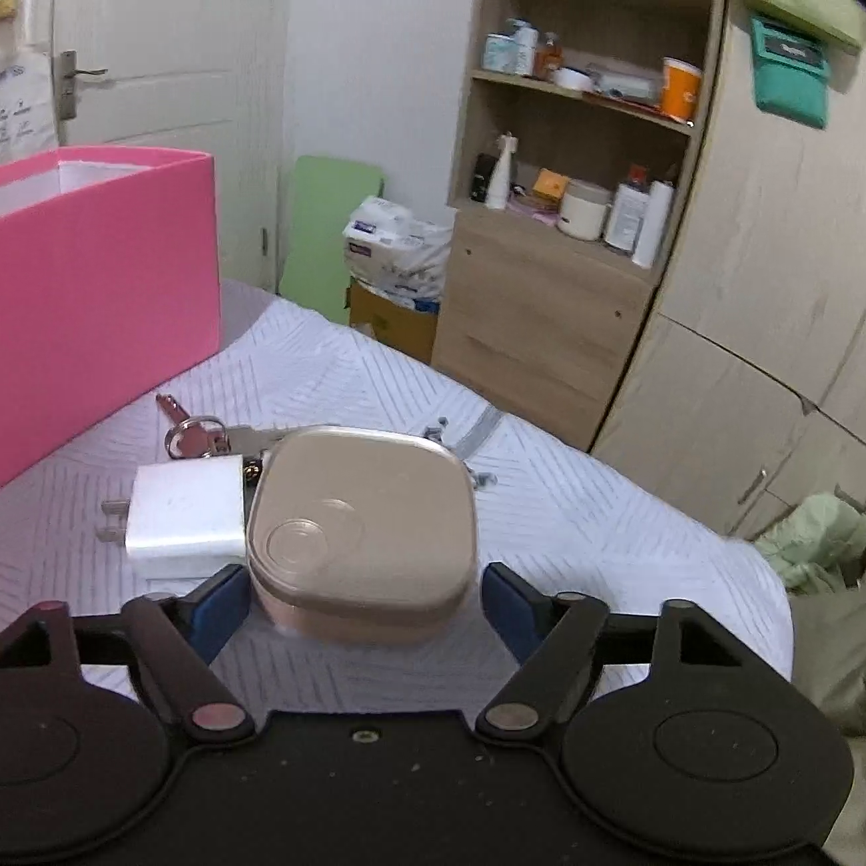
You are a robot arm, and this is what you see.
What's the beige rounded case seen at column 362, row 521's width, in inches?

2.8in

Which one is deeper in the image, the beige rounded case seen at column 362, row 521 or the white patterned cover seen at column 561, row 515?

the white patterned cover

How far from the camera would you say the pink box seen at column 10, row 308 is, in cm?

14.7cm

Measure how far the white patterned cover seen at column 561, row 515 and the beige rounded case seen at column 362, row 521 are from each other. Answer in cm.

9.2cm

